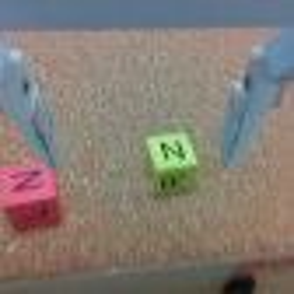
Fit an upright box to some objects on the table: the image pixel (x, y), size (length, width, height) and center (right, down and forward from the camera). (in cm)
yellow-green letter cube: [169, 162]; [3.7, 3.7, 3.5]; [1.8, 1.6, 30.5] cm

